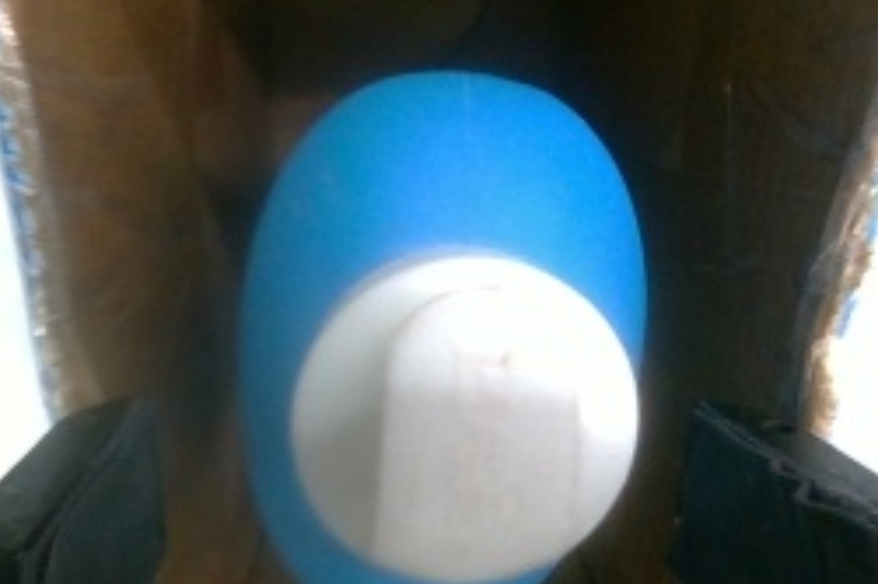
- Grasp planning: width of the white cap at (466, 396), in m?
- 0.030 meters
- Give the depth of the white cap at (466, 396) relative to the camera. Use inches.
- 2.4 inches
